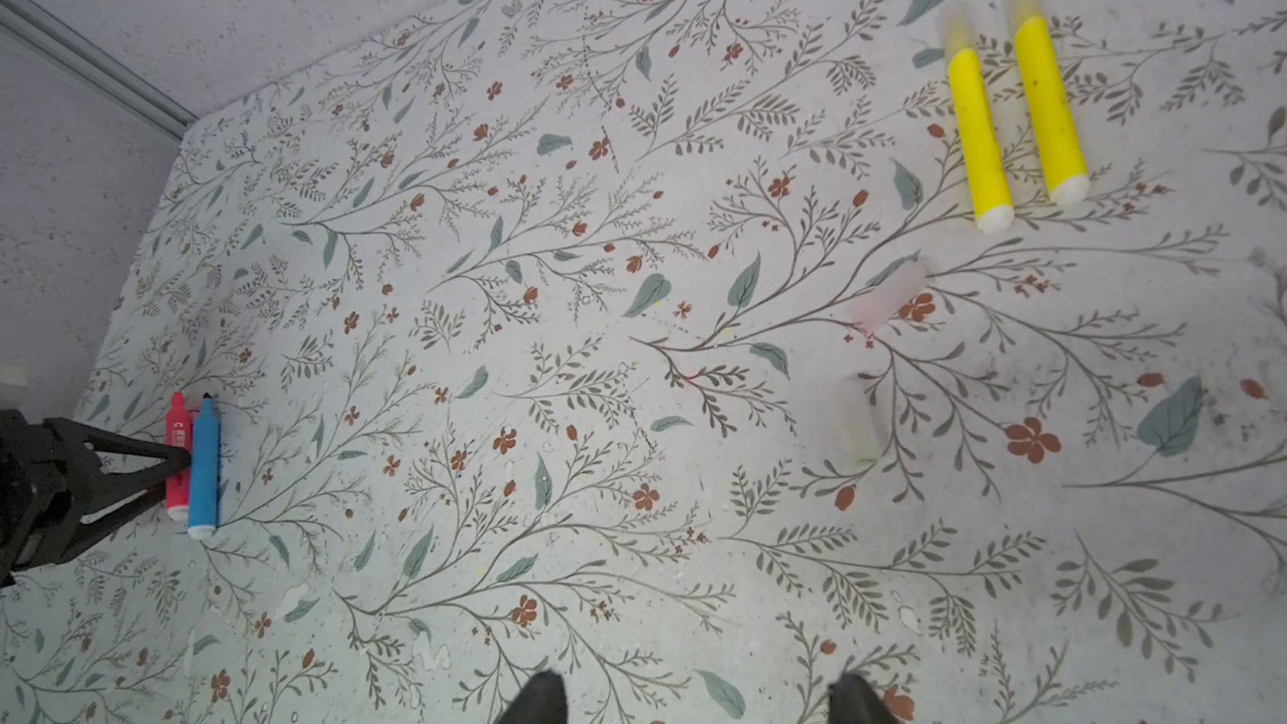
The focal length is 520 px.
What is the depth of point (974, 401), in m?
0.229
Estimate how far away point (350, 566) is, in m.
0.333
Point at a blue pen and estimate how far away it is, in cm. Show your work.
Location: (208, 429)
Edges: (202, 540), (206, 394)
Span in pixels = √((206 − 202)² + (540 − 394)²) = 146 px
Physical span ≈ 12.1 cm
Depth = focal length × physical span ÷ span in pixels = 520 × 12.1 ÷ 146 = 43.1 cm
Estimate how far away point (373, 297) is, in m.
0.407
